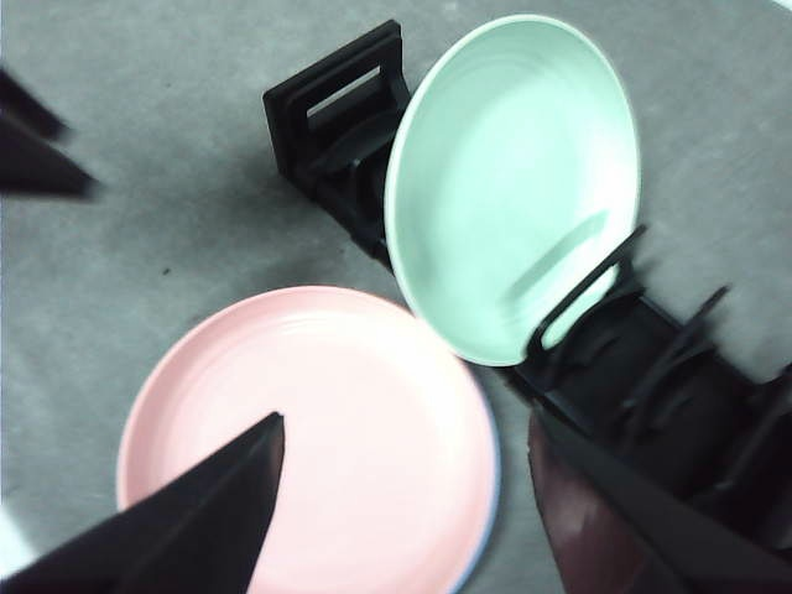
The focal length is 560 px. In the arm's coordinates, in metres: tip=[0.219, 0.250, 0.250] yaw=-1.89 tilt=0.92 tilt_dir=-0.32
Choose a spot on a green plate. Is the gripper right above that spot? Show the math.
Green plate: pixel (514, 187)
Going straight down, the gripper lands at: (404, 553)
Gap right in the picture ≈ 0.067 m
Gap up in the picture ≈ 0.201 m
Picture right, in the arm's axes = (cos(yaw), sin(yaw)) = (cos(-1.89), sin(-1.89)) = (-0.314, -0.949)
Picture up, in the arm's axes = (-sin(yaw), cos(yaw)) = (0.949, -0.314)
Move = gap right × picture right + gap up × picture up = 0.067 × (-0.314, -0.949) + 0.201 × (0.949, -0.314) = (0.170, -0.127) m
New position = tip + move = (0.219, 0.250) + (0.170, -0.127) = (0.389, 0.123) m
Length of the move = √(0.170² + (-0.127)²) = 0.212 m
Lined up (within 0.02 m)? 0.212 ≥ 0.02, so no
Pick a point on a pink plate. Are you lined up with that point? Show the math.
Pink plate: pixel (309, 432)
Going straight down, the gripper lands at: (404, 553)
Gap right in the picture ≈ -0.057 m
Gap up in the picture ≈ 0.065 m
Picture right, in the arm's axes = (cos(yaw), sin(yaw)) = (cos(-1.89), sin(-1.89)) = (-0.314, -0.949)
Picture up, in the arm's axes = (-sin(yaw), cos(yaw)) = (0.949, -0.314)
Move = gap right × picture right + gap up × picture up = -0.057 × (-0.314, -0.949) + 0.065 × (0.949, -0.314) = (0.080, 0.034) m
New position = tip + move = (0.219, 0.250) + (0.080, 0.034) = (0.299, 0.284) m
Length of the move = √(0.080² + 0.034²) = 0.087 m
Lined up (within 0.02 m)? 0.087 ≥ 0.02, so no
